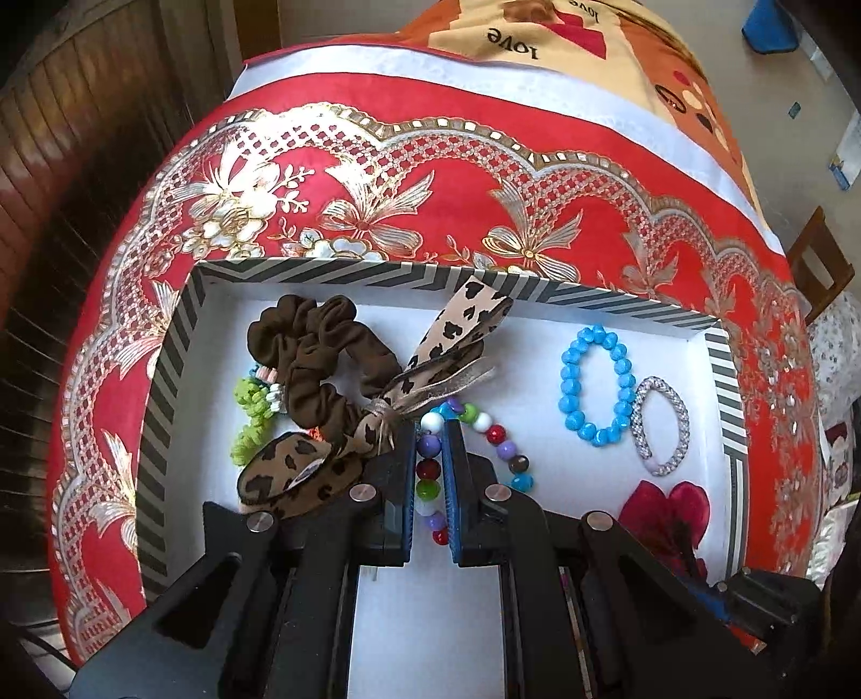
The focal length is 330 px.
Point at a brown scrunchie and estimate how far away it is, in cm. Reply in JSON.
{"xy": [300, 338], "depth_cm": 13.9}
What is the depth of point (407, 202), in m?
0.196
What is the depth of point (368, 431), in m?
0.126
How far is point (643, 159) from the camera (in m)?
0.207
